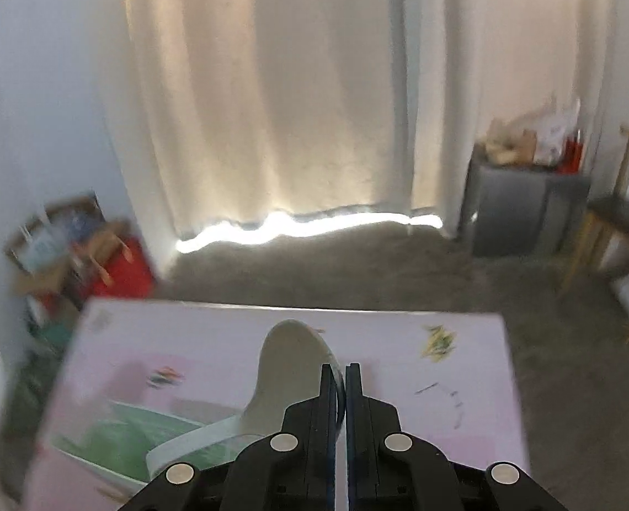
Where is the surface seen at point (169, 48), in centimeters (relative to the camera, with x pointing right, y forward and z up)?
(-64.7, 118.9, 91.5)

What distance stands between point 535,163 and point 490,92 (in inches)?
13.67

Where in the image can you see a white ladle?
(281, 378)

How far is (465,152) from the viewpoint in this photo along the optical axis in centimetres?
126.1

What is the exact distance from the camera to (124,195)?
4.121ft

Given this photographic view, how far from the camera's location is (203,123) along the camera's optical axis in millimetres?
1399

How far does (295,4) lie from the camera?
1.088 meters

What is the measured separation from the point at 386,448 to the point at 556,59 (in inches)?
65.19

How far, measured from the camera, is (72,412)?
1.282 ft

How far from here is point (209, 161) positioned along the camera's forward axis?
1.501 meters

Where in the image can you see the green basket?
(132, 441)

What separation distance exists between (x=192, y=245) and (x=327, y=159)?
0.797 metres

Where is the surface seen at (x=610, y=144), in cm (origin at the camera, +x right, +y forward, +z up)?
(126.5, 101.2, 54.2)

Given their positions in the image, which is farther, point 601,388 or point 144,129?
point 144,129

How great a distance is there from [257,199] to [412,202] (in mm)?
725

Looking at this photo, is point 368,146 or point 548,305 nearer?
point 548,305

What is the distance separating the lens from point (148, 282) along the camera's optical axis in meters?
1.418

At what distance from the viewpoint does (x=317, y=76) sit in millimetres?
1267

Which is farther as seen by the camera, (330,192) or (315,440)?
(330,192)
